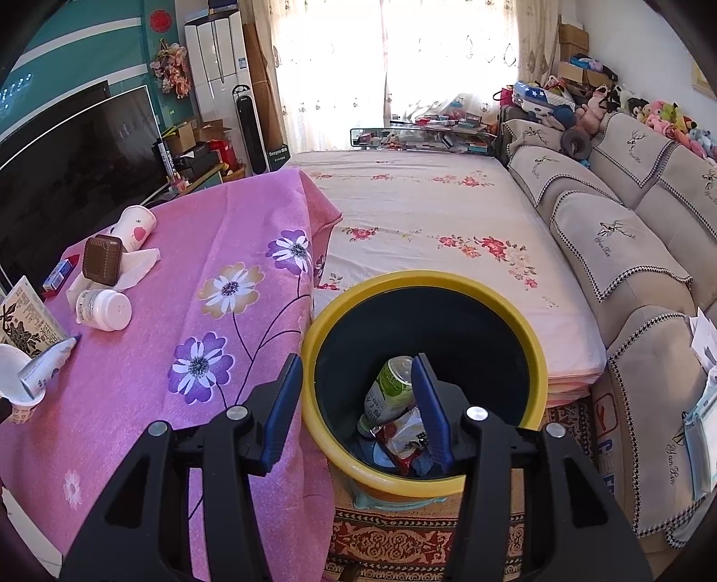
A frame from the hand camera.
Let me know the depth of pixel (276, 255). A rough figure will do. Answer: 0.3 meters
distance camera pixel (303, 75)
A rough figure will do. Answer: 2.0 meters
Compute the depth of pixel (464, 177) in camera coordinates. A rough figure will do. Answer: 1.6 meters
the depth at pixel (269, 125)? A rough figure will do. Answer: 2.2 meters
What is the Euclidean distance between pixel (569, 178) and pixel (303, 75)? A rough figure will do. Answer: 2.4 meters
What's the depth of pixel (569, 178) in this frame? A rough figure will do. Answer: 1.0 meters
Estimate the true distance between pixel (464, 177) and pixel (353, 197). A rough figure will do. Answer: 0.8 meters
